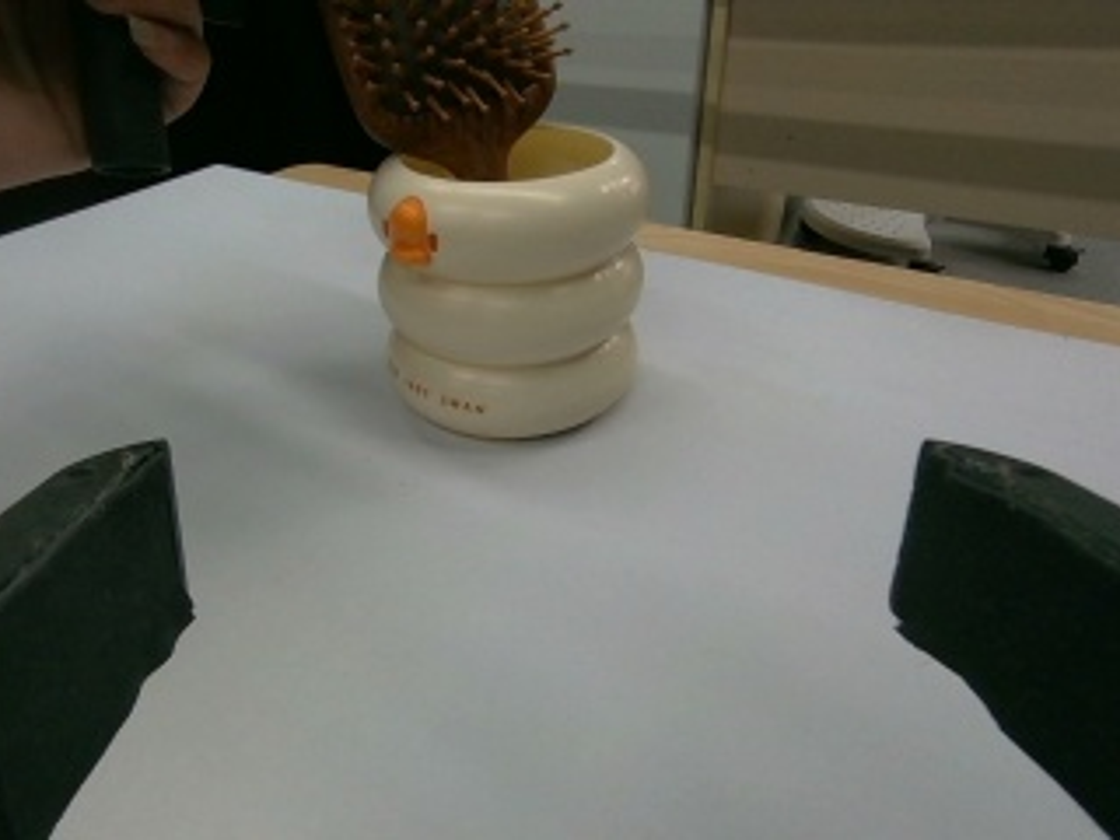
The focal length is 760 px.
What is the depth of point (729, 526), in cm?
25.1
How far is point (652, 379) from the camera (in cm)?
32.9
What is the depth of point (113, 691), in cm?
7.8
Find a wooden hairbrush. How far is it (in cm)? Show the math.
Location: (446, 61)
Endpoints: (348, 91), (551, 91)
Span in pixels = 551 - 348 = 203 px
Actual span ~ 7.3 cm
Distance from the camera = focal length * actual span / span in pixels = 760 * 7.3 / 203 = 27.3 cm
